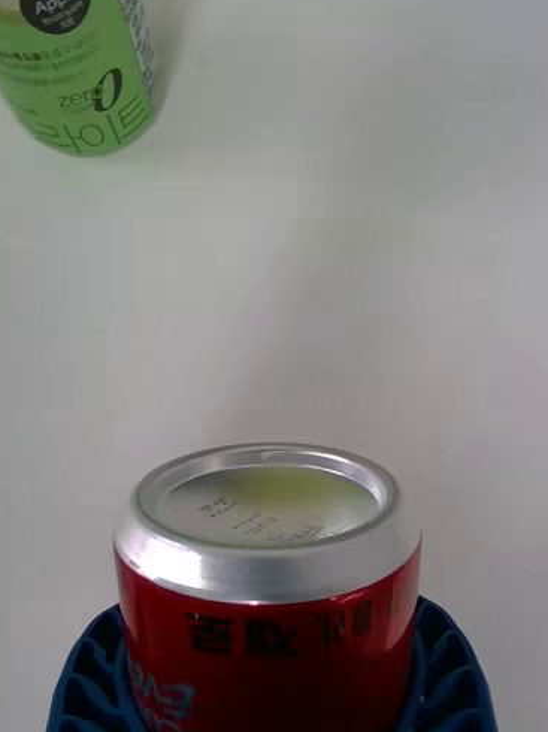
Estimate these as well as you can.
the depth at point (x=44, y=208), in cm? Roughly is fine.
25 cm
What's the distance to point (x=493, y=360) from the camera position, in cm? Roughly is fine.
24 cm
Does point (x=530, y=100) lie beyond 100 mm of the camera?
yep
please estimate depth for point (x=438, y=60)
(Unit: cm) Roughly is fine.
26 cm
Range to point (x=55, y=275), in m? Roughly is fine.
0.24 m
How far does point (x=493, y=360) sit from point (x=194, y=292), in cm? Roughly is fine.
12 cm
